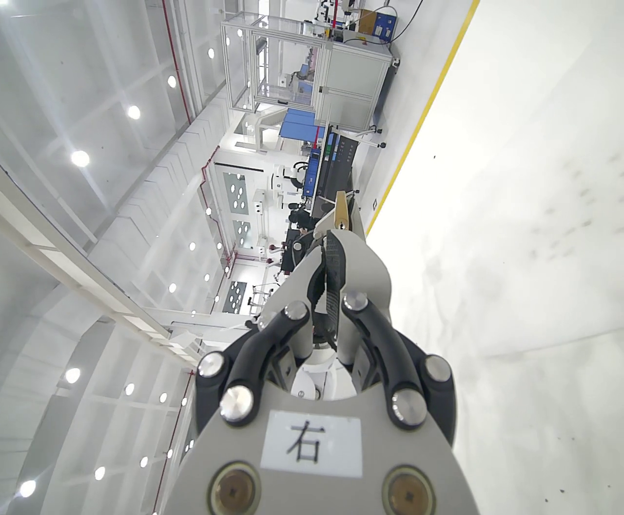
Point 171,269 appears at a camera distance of 4.58 m.
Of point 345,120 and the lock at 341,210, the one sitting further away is point 345,120.
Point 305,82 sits 2.94 m from the camera.
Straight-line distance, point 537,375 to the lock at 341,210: 0.22 m.
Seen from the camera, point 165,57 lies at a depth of 3.71 m.
